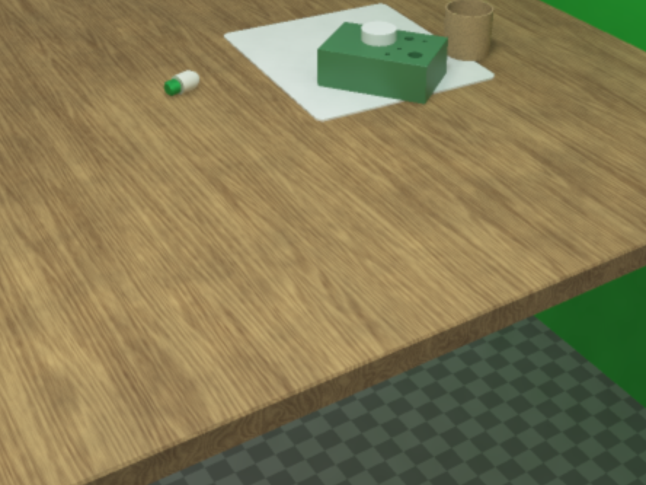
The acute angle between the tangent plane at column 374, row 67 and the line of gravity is 0°.
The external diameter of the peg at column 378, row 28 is 3.9 cm.
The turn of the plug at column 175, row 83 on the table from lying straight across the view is 48°.
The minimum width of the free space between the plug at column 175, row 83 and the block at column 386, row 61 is 12.7 cm.
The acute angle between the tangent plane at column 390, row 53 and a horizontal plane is 1°.
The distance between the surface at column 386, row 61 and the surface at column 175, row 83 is 22.5 cm.
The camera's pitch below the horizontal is 35°.
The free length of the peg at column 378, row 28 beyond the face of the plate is 1.3 cm.
